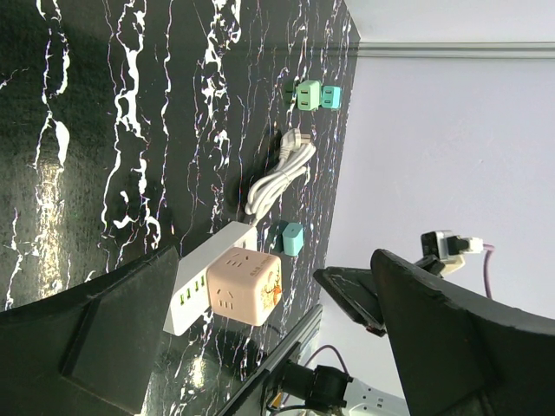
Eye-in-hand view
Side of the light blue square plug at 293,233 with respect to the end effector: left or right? Right
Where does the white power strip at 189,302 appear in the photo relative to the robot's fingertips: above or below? Below
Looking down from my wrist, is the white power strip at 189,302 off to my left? Yep
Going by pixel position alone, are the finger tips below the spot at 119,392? Nope
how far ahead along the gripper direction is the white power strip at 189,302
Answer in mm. 58 mm
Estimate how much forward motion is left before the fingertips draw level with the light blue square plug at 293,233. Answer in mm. 271 mm
